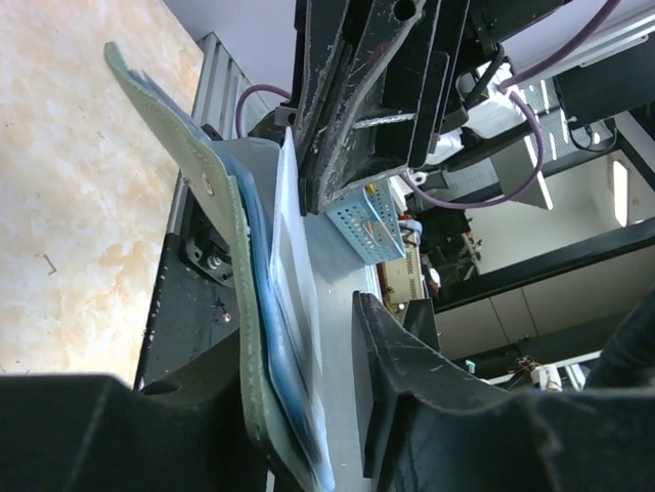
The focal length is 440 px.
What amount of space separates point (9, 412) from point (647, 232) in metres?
4.805

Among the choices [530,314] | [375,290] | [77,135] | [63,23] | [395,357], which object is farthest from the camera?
[530,314]

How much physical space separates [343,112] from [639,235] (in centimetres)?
466.9

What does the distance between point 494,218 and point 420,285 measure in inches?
84.94

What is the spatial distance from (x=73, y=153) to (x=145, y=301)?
0.401 feet

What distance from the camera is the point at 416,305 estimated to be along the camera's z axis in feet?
9.214

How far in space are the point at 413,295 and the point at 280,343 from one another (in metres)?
3.010

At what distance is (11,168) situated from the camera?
0.891ft

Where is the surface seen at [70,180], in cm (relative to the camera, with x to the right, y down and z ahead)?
(-18.3, -4.6, 31.0)

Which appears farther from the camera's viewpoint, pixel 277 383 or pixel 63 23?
pixel 63 23

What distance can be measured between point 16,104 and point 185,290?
18.2cm

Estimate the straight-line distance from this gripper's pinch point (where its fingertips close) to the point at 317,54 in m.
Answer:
0.087

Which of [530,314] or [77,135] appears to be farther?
[530,314]

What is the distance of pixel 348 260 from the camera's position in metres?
0.831

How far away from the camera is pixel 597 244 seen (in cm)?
401.6

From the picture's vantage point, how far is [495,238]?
184.31 inches

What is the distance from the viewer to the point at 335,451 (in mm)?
515

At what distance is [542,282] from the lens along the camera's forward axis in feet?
13.379

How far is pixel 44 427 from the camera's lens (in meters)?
0.032

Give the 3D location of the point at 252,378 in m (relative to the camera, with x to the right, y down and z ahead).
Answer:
(-0.012, 0.022, 0.073)

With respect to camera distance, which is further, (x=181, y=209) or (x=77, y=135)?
(x=181, y=209)

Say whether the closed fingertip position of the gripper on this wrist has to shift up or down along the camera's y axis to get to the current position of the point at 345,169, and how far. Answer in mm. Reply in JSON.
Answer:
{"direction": "up", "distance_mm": 47}

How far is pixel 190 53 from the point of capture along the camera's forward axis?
560 millimetres

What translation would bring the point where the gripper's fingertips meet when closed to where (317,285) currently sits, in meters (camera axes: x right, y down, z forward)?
(-0.012, 0.038, 0.501)

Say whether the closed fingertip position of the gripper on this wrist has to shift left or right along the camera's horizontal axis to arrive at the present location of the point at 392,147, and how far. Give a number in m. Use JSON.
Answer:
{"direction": "right", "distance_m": 0.031}

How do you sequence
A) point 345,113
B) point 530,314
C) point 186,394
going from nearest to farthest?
1. point 186,394
2. point 345,113
3. point 530,314

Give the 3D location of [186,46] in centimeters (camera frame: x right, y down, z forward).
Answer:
(-17.8, -25.2, 55.4)
